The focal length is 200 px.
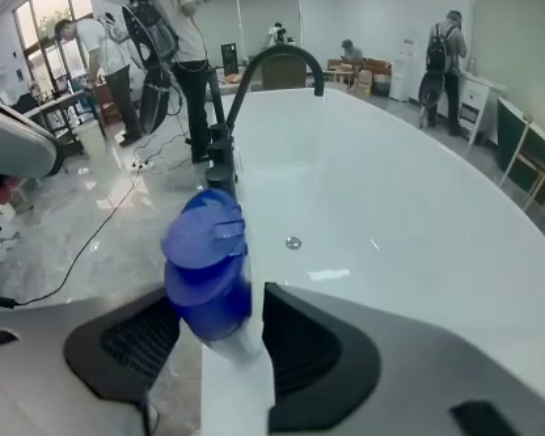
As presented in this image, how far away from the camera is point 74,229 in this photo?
38.39 inches

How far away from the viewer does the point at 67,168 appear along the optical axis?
156.2 centimetres

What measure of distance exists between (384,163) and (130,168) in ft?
6.504

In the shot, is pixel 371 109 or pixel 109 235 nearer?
pixel 371 109

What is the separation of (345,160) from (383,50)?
446.2 centimetres

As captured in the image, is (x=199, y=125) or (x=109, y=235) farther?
(x=199, y=125)

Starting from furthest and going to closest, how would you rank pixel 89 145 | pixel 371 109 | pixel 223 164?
pixel 89 145, pixel 371 109, pixel 223 164

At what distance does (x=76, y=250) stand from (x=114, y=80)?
1.991m

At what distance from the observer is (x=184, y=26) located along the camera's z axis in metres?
0.799

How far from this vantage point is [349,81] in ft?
11.752

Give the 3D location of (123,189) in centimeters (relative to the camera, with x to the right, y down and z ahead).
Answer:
(-119.2, -20.7, 131.0)

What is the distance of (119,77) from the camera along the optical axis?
58.35 inches

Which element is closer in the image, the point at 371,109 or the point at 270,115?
the point at 371,109

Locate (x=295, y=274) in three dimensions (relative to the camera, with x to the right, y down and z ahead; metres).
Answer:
(0.091, 0.217, 0.785)

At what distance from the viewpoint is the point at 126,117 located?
5.955 ft

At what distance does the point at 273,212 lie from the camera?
1009mm

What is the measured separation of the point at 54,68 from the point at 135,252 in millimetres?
8524

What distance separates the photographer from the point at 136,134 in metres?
2.018

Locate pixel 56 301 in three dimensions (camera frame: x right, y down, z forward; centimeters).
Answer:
(-106.1, 49.9, 63.4)

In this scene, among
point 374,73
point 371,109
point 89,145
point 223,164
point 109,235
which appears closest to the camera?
point 223,164

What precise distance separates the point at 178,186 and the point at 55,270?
1.011 metres

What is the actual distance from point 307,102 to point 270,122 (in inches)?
9.84

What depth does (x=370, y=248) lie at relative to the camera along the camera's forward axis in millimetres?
847
